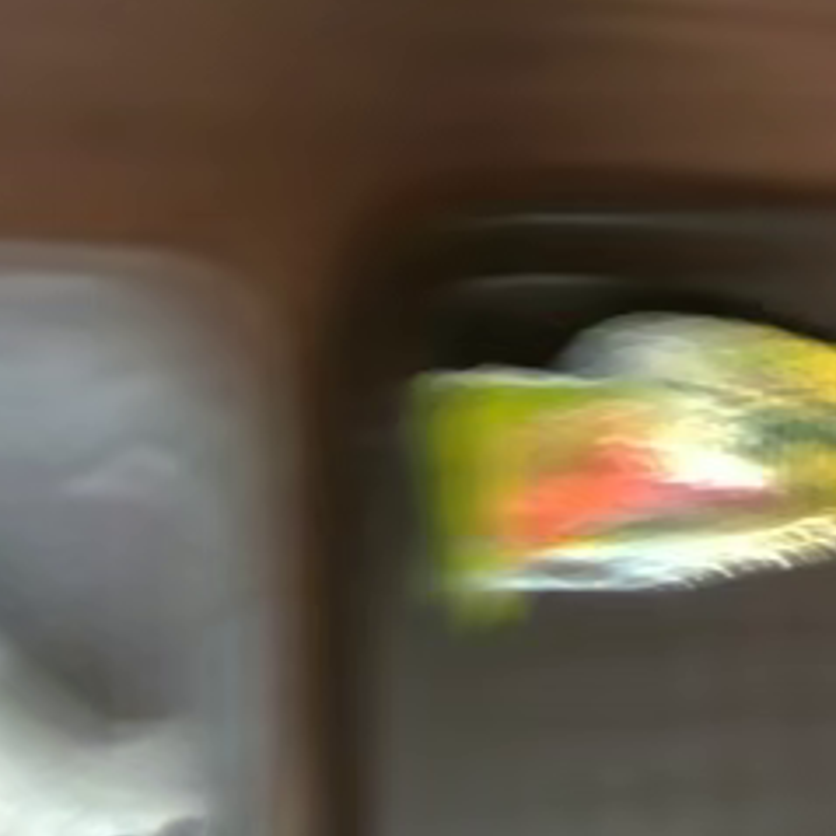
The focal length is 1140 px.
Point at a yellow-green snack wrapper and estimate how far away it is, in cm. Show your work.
Location: (729, 445)
Edge pixels: (683, 314), (724, 573)
Size in pixels = √((724 - 683)² + (573 - 314)²) = 262 px
Actual size ≈ 6.1 cm
Depth = focal length · actual size / size in pixels = 1140 · 6.1 / 262 = 26.5 cm
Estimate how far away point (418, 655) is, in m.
0.26
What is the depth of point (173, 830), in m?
0.25
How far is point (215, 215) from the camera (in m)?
0.26
